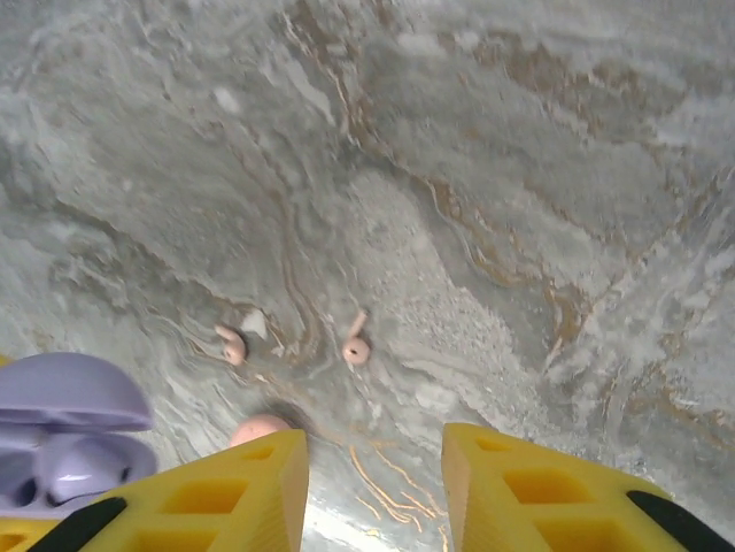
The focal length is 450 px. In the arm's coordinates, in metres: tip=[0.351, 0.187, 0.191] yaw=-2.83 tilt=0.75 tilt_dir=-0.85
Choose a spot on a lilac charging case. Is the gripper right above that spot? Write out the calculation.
Lilac charging case: at (64, 401)
Going straight down, the gripper lands at: (479, 401)
Error right in the image: about -0.074 m
Error up in the image: about 0.008 m
Image right, in the arm's axes = (cos(yaw), sin(yaw)) = (cos(-2.83), sin(-2.83)) = (-0.952, -0.307)
Image up, in the arm's axes = (-sin(yaw), cos(yaw)) = (0.307, -0.952)
Move = error right * image right + error up * image up = -0.074 * (-0.952, -0.307) + 0.008 * (0.307, -0.952) = (0.073, 0.015) m
Target = tip + move = (0.351, 0.187) + (0.073, 0.015) = (0.424, 0.202) m
Length of the move = sqrt(0.073^2 + 0.015^2) = 0.075 m
Lined up (within 0.02 m)? 0.075 >= 0.02, so no
